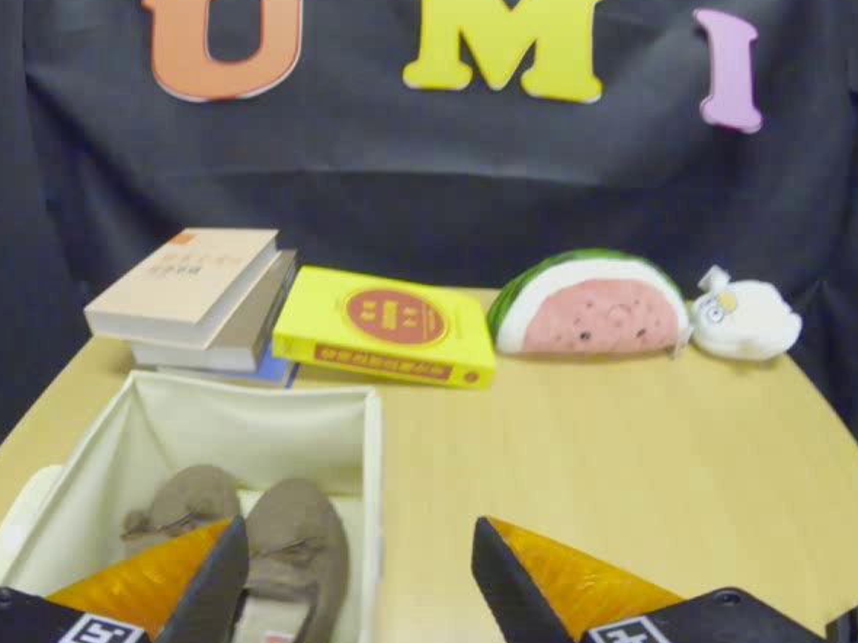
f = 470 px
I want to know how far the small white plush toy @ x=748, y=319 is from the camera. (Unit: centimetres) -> ~53.4 cm
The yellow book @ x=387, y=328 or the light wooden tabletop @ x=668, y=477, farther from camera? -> the yellow book
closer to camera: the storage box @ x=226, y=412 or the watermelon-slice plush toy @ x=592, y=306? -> the storage box
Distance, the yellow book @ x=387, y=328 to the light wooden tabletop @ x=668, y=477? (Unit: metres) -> ~0.383 m
